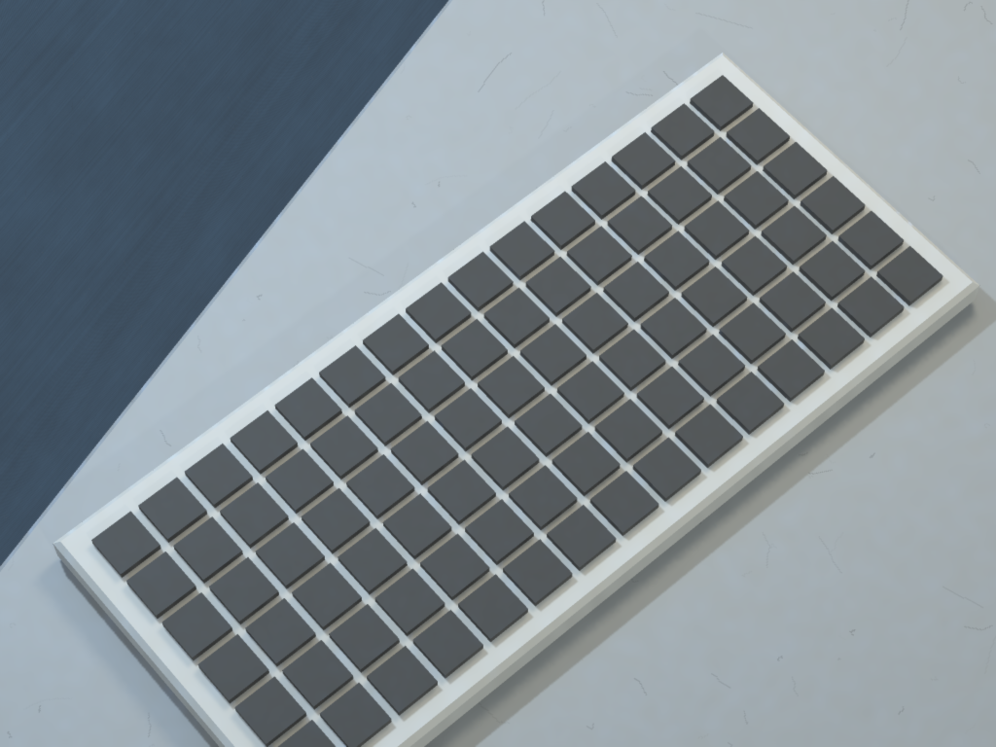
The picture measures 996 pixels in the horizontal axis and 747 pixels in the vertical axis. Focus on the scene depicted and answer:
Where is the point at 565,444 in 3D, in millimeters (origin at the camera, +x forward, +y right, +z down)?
(816, 23, 24)

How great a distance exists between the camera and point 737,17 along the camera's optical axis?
916 mm

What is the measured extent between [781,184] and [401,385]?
0.155 metres

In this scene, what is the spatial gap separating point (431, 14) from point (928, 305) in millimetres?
890

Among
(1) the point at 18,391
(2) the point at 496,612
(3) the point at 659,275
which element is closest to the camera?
(2) the point at 496,612

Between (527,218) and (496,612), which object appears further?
(527,218)

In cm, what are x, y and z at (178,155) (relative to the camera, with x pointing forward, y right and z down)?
(142.9, -18.7, -12.8)

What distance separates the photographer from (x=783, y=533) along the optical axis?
0.816 meters

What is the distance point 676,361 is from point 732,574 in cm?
7.6

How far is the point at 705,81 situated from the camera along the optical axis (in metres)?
0.885

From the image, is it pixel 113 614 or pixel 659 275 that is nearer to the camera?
pixel 113 614

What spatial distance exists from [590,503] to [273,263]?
150 millimetres

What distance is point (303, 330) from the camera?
85.2cm

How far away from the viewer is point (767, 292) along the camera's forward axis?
0.840 meters

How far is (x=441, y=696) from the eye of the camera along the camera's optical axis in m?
0.774

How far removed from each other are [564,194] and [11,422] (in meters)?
0.634

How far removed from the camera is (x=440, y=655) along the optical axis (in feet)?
2.550

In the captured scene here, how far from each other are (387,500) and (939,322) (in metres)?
0.202

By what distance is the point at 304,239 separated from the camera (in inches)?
34.23

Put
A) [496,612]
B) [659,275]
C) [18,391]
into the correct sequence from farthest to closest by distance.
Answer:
[18,391], [659,275], [496,612]

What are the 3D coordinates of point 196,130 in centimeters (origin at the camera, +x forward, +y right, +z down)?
(143.6, -17.7, -14.3)

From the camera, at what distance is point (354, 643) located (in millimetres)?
779
